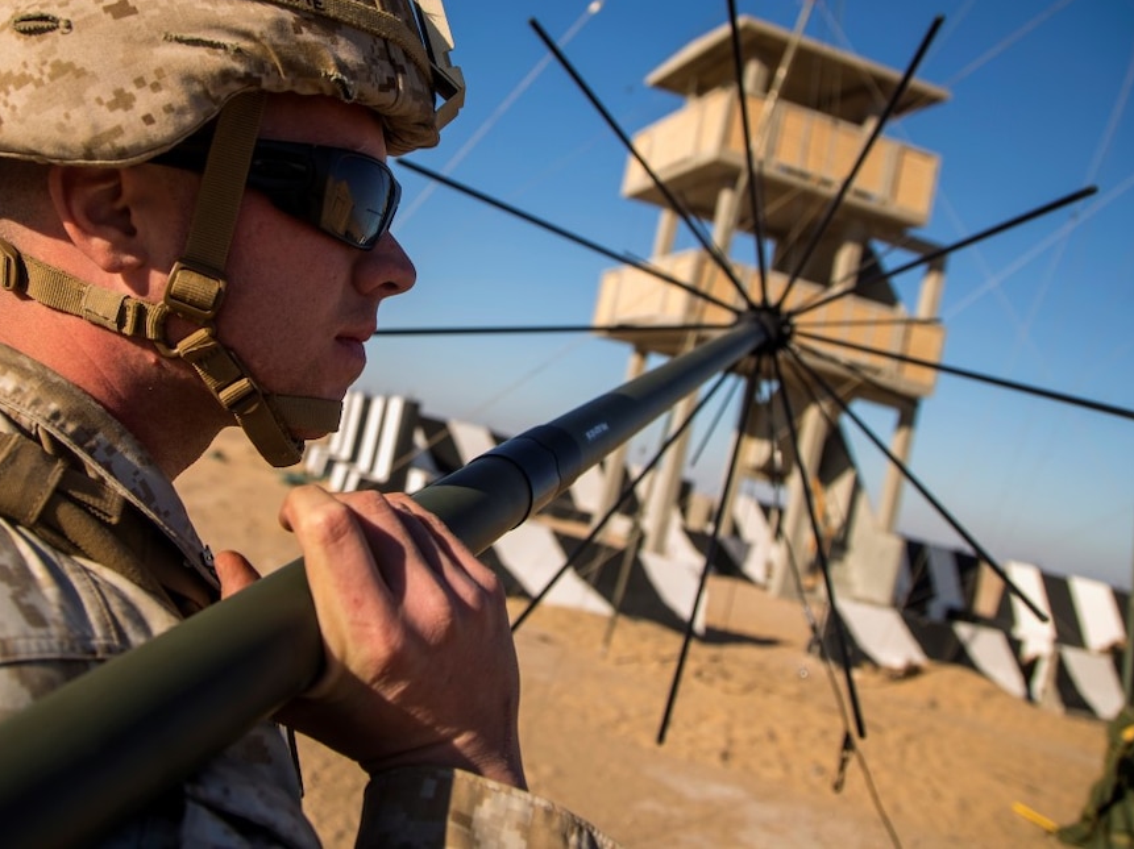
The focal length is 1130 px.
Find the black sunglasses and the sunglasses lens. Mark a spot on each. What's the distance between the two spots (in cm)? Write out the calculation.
Black sunglasses: pixel (312, 186), depth ≈ 59.3 cm
Sunglasses lens: pixel (356, 199), depth ≈ 61.1 cm
Offset across the image ≈ 2.2 cm
Depth offset = 61.1 − 59.3 = 1.8 cm
Distance = √(offset across the image² + depth offset²) = √(2.2² + 1.8²) = 2.8 cm
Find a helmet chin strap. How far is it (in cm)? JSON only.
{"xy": [183, 294], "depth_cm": 56.6}
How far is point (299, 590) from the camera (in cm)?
43.8
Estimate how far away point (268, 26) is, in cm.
57.6
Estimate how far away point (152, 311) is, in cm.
57.3
